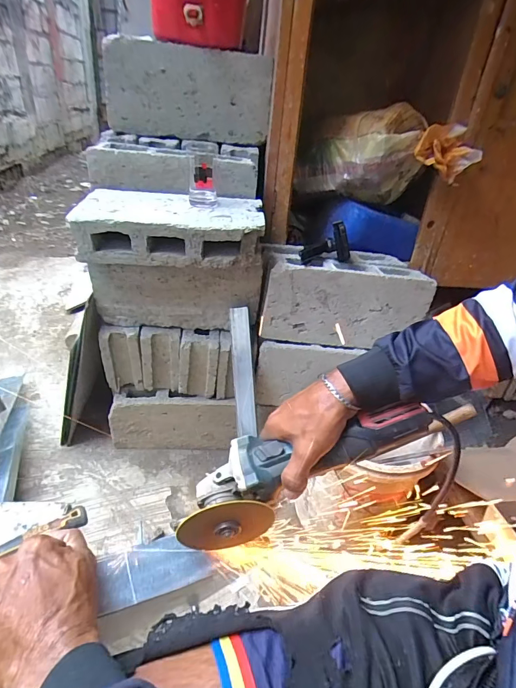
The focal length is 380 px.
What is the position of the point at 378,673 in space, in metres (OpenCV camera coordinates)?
(0.092, 0.251, 0.289)

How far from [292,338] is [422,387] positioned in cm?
57.1

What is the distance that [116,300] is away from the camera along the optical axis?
910 mm

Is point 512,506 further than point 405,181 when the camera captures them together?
No

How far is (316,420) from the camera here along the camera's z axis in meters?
0.38

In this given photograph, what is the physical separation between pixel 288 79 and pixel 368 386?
30.69 inches

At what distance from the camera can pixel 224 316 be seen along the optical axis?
3.151ft

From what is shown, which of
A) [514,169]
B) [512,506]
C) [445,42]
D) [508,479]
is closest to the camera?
[512,506]

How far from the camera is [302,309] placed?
90.5 cm

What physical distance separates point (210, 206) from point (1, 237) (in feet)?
6.55

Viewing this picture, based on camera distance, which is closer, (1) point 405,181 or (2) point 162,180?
(2) point 162,180

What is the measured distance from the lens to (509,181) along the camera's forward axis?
101.8 centimetres

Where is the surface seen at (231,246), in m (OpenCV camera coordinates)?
(-0.056, -0.206, 0.794)

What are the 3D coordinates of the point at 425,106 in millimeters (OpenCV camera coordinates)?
(575, -817, 1295)

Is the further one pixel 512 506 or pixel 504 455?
pixel 504 455

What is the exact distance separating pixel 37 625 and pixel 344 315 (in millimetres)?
795

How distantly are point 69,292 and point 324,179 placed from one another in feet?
4.36

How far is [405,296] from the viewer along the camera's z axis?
89.7 centimetres

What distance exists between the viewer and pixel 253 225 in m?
0.79

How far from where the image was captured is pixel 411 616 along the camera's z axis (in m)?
0.32

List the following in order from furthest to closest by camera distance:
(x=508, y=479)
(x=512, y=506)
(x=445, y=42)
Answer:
(x=445, y=42) > (x=508, y=479) > (x=512, y=506)

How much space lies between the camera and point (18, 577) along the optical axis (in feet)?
0.93

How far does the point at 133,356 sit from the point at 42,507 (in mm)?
419
